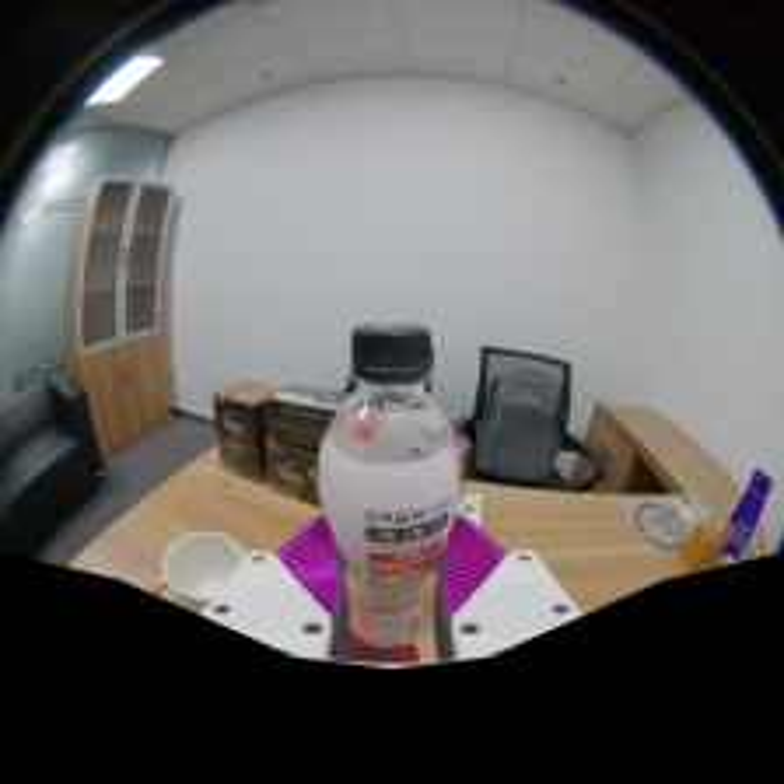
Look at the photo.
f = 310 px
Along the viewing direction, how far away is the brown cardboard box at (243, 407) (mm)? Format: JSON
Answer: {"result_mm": 429}
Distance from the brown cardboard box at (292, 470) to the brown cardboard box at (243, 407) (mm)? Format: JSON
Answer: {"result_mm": 122}
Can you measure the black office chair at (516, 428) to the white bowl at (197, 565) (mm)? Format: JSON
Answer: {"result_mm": 1070}
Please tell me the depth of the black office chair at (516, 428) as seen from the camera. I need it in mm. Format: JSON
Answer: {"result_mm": 1069}
